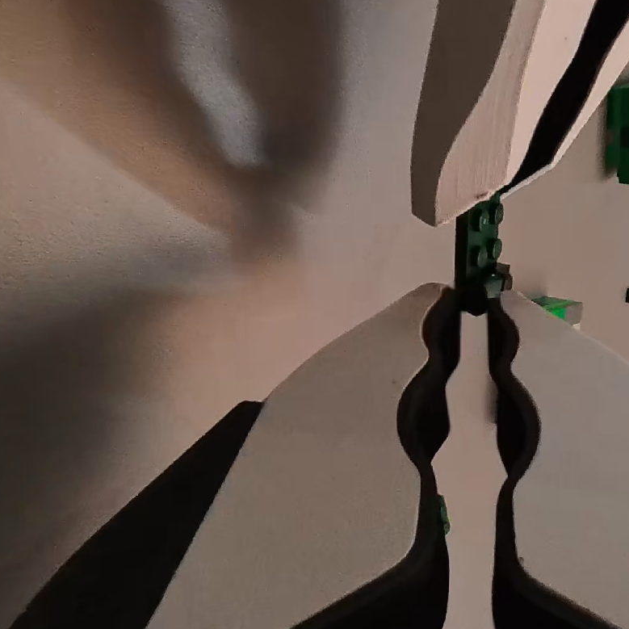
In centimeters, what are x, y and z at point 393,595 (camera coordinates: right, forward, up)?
(0.9, 6.7, -3.0)

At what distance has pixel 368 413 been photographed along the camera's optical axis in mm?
92

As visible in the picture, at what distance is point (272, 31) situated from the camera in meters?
0.147

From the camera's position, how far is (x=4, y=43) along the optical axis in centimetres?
11.6

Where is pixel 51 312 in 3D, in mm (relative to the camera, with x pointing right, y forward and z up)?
(-42, 128, 0)

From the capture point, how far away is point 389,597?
0.067 meters

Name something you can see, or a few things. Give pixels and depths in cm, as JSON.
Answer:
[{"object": "plate", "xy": [475, 245], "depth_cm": 13.7}]

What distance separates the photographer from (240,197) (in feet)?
0.488

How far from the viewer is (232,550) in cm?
7.6

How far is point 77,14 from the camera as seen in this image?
0.401 feet

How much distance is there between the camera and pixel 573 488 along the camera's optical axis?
75 millimetres
